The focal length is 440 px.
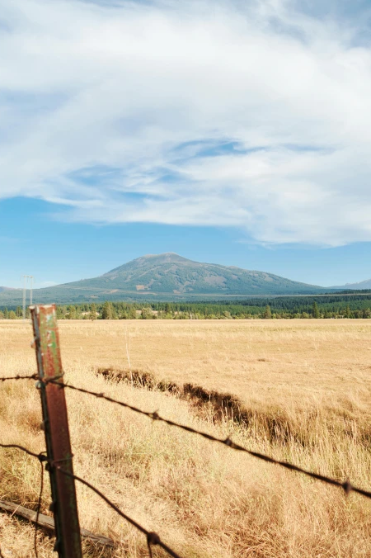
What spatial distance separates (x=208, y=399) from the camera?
1419 cm

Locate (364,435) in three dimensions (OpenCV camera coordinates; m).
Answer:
(3.93, 3.44, 9.71)

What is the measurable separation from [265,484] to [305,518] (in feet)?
2.68

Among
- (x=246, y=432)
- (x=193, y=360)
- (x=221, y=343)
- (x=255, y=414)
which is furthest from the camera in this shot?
(x=221, y=343)

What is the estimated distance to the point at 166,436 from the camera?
7.19 metres

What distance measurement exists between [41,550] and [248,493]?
7.32 ft

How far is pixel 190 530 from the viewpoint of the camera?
4.54m

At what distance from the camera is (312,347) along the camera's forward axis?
30.4 m

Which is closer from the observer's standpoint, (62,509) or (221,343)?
(62,509)

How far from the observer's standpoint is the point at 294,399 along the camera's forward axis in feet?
40.8

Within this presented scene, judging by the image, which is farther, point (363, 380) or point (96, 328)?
point (96, 328)

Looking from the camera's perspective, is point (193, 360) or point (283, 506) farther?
point (193, 360)

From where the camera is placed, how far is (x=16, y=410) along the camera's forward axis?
27.1 feet

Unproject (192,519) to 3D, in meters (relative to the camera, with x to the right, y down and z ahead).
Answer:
(0.07, 2.56, 4.69)

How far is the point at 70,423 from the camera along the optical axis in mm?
7966

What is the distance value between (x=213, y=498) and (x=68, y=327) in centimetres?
6813

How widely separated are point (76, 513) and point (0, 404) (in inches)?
299

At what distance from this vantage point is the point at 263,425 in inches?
438

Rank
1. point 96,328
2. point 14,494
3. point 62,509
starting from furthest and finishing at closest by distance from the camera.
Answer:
point 96,328 → point 14,494 → point 62,509

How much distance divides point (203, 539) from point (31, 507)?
6.93 feet

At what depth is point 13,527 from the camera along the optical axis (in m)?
4.49

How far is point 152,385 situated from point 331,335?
29.6m

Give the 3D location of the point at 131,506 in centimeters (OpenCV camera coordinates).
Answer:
(-62, 260, 504)
